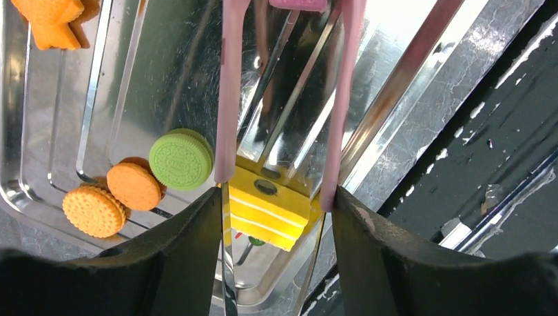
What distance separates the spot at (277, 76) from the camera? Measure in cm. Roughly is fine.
19 cm
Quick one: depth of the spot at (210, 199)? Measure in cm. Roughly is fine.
12 cm
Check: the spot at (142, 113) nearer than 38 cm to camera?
yes
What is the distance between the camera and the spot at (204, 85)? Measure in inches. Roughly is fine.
8 in
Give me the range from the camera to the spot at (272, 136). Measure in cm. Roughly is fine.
21 cm
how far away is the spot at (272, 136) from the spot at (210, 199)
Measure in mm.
91 mm
